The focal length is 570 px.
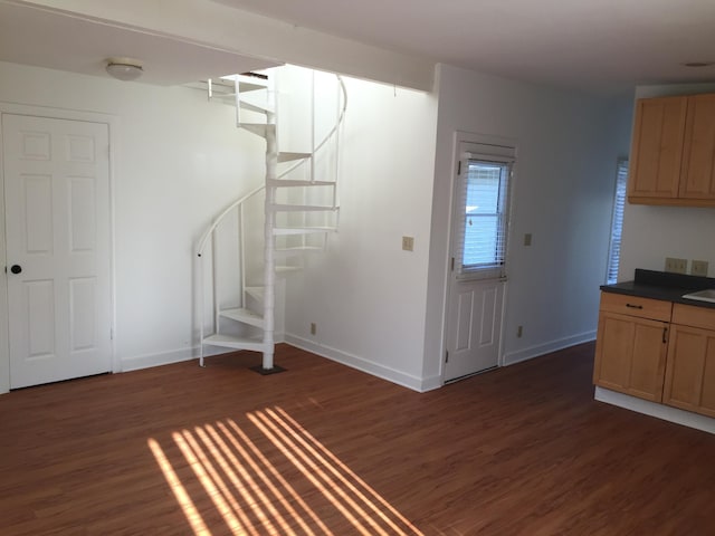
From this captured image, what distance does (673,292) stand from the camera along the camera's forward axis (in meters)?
4.31

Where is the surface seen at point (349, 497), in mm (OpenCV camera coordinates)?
(-44, 1213, 2990)

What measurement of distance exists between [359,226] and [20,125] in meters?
2.71

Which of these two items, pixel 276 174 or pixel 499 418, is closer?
pixel 499 418

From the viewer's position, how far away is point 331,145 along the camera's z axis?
5.16m

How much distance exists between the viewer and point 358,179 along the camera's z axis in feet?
16.3

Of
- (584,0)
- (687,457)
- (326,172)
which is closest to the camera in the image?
(584,0)

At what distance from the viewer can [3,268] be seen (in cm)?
415

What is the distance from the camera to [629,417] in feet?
14.0

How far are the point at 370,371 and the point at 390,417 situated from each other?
0.95 metres

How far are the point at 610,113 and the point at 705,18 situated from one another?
3.16 m

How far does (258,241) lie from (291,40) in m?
2.53

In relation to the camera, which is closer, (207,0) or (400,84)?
(207,0)

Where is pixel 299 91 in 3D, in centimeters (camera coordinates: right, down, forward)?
(-55, -170, 543)

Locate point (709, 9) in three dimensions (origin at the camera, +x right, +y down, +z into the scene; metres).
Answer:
(1.73, -1.27, 2.77)

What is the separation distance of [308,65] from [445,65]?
4.12ft

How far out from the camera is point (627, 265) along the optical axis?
194 inches

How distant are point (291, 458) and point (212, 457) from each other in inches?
18.2

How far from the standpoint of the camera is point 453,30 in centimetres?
338

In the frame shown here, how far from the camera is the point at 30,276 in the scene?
428 centimetres

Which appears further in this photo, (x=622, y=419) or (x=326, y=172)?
(x=326, y=172)

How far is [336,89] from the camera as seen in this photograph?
499 centimetres

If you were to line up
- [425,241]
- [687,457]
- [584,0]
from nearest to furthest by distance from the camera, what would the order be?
[584,0]
[687,457]
[425,241]
